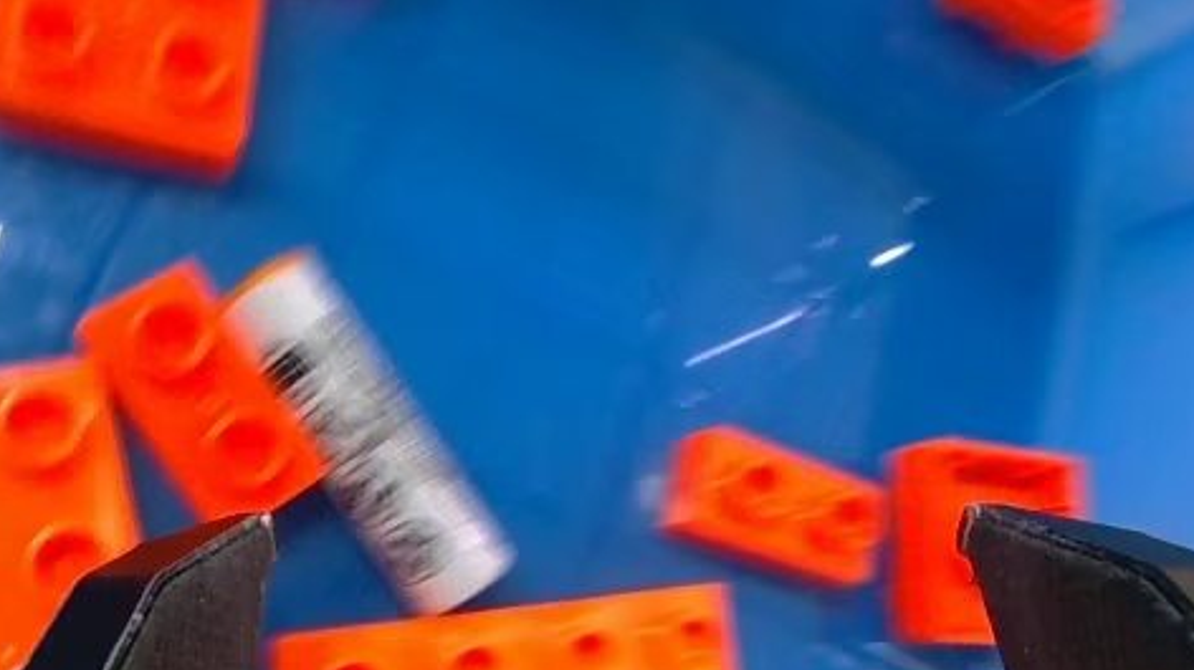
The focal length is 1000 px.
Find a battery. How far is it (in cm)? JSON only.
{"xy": [370, 433], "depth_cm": 13.6}
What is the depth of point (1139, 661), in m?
0.077
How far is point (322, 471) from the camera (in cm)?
13.2
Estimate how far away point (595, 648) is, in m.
0.145
